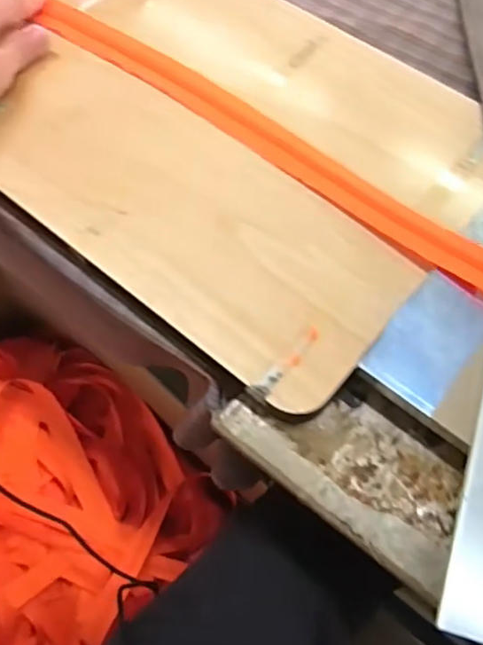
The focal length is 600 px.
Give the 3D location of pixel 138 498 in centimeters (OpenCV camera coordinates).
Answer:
(-14.2, 24.8, 83.8)

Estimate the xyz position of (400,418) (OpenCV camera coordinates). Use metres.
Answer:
(0.104, 0.063, 0.379)

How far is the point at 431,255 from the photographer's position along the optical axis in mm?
400

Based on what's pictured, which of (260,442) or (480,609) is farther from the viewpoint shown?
(260,442)

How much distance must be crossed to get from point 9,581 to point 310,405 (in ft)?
2.133

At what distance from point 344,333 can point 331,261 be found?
55mm

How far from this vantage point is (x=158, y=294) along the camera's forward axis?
15.98 inches

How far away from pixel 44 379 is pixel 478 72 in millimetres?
677

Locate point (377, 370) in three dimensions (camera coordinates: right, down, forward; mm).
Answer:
(85, 31, 367)

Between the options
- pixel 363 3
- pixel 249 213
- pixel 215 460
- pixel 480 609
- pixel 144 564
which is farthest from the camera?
pixel 144 564

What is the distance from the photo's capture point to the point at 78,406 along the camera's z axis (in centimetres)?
87.0

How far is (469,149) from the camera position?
0.454m

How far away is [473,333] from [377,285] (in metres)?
0.070

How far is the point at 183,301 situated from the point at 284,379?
0.290 feet

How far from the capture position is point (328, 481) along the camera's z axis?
1.195 ft

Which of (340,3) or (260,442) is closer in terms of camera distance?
(260,442)

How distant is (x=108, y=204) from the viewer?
0.444 m

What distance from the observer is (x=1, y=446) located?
2.748ft

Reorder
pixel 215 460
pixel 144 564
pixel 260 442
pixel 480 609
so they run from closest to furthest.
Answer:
pixel 480 609, pixel 260 442, pixel 215 460, pixel 144 564

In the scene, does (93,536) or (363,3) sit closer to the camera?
(363,3)

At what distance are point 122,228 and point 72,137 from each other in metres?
0.091

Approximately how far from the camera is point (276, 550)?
1.576 feet

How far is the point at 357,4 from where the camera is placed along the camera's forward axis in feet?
1.880
